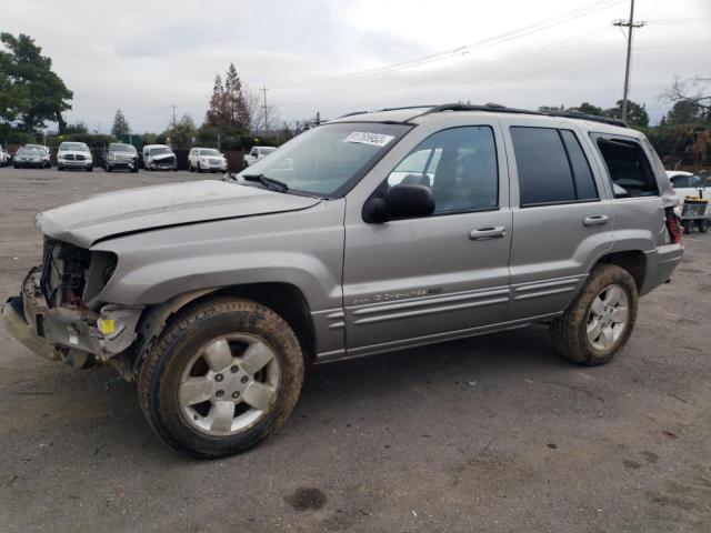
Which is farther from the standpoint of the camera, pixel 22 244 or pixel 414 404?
pixel 22 244

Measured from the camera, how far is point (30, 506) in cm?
273

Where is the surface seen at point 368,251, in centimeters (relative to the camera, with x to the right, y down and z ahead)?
(7, -9, 343)

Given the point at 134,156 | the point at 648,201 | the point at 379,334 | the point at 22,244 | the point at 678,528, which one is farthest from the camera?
the point at 134,156

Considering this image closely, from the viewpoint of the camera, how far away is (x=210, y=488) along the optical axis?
9.68 ft

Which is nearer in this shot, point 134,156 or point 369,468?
point 369,468

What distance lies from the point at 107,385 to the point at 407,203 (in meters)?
2.31

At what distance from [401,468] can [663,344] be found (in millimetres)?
3427

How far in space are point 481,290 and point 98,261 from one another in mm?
2296

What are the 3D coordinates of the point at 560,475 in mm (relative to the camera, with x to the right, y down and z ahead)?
(1076, 1099, 3174)

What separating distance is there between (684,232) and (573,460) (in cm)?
1381

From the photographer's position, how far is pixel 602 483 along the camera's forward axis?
10.2ft

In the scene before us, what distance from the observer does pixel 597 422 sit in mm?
3822

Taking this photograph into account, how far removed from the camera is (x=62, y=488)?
2.89 meters

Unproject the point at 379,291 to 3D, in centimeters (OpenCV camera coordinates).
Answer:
(14, 14, 350)

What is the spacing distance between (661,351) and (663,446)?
1.96 meters

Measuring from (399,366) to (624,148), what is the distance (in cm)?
255

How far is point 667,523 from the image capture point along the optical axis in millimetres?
2805

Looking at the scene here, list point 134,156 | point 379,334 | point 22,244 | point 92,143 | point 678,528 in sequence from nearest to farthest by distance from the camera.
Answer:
point 678,528
point 379,334
point 22,244
point 134,156
point 92,143

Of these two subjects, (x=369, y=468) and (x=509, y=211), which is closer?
(x=369, y=468)

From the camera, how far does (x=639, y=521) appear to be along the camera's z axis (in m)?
2.81

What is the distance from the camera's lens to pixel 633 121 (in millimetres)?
52688

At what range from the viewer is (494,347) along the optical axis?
5211mm
